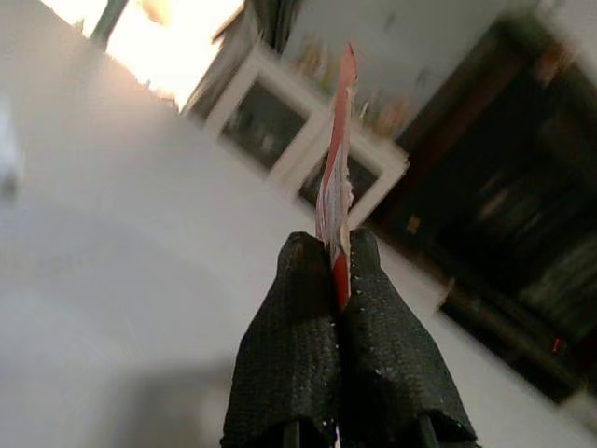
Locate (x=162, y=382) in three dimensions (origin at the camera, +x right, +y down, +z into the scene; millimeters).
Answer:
(-56, 69, 160)

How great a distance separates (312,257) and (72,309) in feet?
0.433

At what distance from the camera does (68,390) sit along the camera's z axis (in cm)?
13.1

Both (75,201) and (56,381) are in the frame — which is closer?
(56,381)

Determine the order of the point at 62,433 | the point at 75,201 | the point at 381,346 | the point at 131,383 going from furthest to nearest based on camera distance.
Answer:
the point at 75,201 → the point at 131,383 → the point at 62,433 → the point at 381,346

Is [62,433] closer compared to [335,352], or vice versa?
[335,352]

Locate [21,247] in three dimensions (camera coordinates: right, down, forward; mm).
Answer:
(-123, 12, 168)

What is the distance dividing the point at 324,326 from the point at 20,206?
19.4cm

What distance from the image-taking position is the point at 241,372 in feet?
0.200

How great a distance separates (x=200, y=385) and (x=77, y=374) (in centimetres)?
5.3

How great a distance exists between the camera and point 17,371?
12.6 cm

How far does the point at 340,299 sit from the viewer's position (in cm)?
6.7

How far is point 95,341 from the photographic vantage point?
0.506 feet

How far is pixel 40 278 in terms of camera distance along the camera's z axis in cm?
16.1

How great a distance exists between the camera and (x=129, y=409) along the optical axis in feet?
0.459

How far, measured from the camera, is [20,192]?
0.653 feet

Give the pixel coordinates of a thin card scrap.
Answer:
[338,202]
